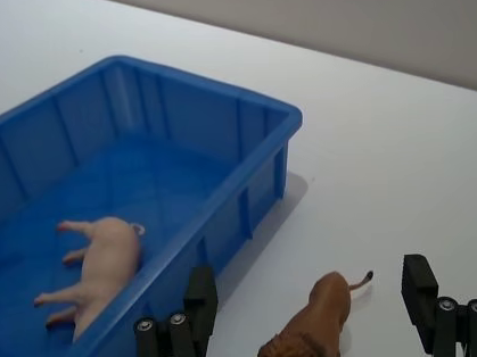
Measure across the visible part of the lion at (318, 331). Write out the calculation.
Physical size ≈ 2.6 cm
Edge pixels: (297, 313), (340, 349)
Size in pixels = √((340 − 297)² + (349 − 313)²) = 56 px
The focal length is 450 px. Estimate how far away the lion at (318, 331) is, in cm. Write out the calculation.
Distance from the camera = focal length × physical size ÷ size in pixels = 450 × 2.6 ÷ 56 = 20.9 cm
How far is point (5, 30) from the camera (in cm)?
56.1
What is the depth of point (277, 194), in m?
0.345
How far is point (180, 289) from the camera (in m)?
0.245
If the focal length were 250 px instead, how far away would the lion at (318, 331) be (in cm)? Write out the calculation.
Distance from the camera = focal length × physical size ÷ size in pixels = 250 × 2.6 ÷ 56 = 11.6 cm
